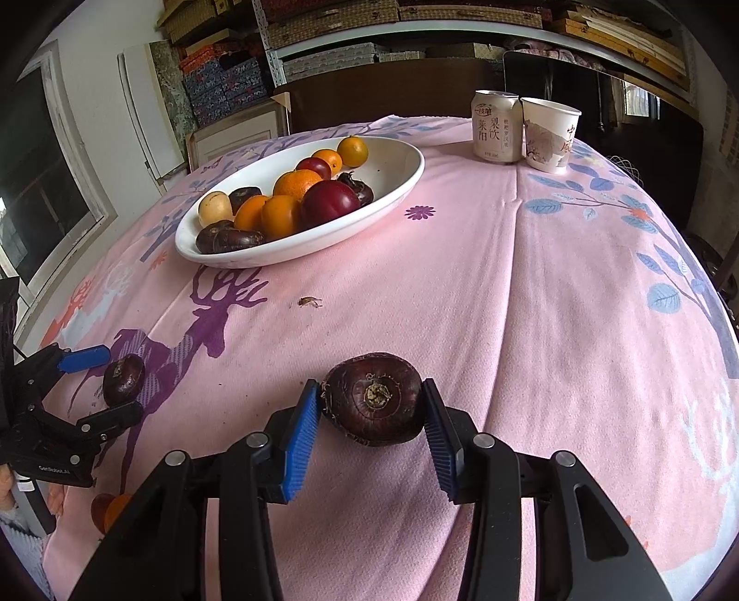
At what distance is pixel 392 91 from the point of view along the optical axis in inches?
32.92

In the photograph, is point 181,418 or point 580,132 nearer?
point 181,418

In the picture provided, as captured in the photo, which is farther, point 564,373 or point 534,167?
point 534,167

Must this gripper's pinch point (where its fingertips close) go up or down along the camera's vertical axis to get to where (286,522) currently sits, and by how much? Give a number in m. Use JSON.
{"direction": "down", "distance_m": 0.054}

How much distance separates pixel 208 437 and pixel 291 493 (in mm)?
96

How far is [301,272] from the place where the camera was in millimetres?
201

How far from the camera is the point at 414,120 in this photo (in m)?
0.447

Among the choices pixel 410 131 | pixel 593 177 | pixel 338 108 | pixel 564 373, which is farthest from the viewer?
pixel 338 108

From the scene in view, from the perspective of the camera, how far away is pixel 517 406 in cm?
11.3

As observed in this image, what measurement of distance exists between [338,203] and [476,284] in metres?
0.102

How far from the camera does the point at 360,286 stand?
0.182 meters

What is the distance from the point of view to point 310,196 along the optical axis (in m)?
0.179

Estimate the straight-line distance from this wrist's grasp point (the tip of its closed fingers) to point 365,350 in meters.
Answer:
0.028

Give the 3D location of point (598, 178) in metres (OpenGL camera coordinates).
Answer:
(0.266, 0.160, -0.225)

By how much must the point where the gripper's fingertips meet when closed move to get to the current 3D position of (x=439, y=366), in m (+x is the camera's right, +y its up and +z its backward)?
(0.032, 0.012, -0.006)

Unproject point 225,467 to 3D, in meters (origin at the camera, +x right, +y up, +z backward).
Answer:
(-0.039, -0.040, -0.061)

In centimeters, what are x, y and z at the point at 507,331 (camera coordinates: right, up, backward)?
(7.3, -0.9, -14.0)

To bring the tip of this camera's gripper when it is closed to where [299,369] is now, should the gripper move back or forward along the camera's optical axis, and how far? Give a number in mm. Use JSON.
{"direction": "forward", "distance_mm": 19}

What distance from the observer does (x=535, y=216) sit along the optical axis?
199 millimetres

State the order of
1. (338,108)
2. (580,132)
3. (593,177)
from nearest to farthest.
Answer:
(593,177) → (580,132) → (338,108)

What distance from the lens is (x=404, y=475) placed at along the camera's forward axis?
105mm

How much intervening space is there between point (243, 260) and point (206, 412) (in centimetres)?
10.1

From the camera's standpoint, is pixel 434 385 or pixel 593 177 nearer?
pixel 434 385

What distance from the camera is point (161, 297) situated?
0.725ft

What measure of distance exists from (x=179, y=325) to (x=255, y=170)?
239mm

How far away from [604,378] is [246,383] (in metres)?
0.194

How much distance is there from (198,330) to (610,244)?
1.054ft
